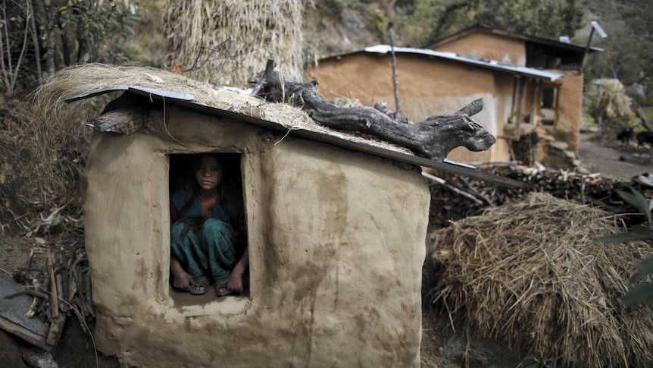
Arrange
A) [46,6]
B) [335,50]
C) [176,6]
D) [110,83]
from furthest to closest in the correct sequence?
[335,50] > [176,6] > [46,6] > [110,83]

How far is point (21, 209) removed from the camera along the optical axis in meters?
5.55

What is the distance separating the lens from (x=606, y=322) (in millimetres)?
5270

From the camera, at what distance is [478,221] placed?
6.57 m

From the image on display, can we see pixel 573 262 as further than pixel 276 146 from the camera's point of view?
Yes

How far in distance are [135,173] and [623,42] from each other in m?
26.1

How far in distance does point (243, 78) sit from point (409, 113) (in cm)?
402

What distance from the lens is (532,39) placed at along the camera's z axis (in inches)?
583

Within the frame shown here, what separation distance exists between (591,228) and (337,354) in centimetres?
337

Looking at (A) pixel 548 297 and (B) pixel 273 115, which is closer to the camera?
(B) pixel 273 115

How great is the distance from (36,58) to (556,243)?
6.39m

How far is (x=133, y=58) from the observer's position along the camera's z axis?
10.1 metres

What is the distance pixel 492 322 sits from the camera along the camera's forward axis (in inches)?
229

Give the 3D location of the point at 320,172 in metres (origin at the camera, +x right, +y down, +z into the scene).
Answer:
(-0.05, -0.09, 4.14)

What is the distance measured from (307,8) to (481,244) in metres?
10.4

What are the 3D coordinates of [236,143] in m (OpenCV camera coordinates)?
(-0.67, -0.30, 4.11)

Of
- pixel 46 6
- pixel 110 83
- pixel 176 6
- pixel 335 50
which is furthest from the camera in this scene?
pixel 335 50

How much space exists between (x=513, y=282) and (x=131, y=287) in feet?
12.5

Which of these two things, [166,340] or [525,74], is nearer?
[166,340]

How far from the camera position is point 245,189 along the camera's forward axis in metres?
4.16

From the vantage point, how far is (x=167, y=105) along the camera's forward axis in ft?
13.1

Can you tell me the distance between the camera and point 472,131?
4.23 metres

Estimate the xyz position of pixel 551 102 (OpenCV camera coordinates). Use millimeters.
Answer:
(6703, -2419, 16312)
